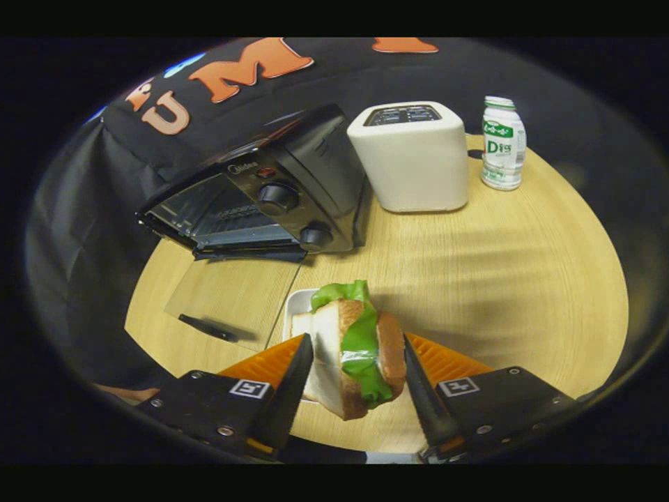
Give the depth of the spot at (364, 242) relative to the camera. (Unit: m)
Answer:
It's roughly 0.280 metres from the lens.
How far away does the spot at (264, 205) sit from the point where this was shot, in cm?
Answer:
Somewhere near 18.6 centimetres.
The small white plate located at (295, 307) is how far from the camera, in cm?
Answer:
Its depth is about 22.7 centimetres.
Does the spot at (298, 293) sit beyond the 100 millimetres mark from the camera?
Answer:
yes
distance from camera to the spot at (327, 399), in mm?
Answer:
The camera is 111 millimetres from the spot at (327, 399).
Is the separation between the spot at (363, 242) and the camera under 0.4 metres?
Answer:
yes
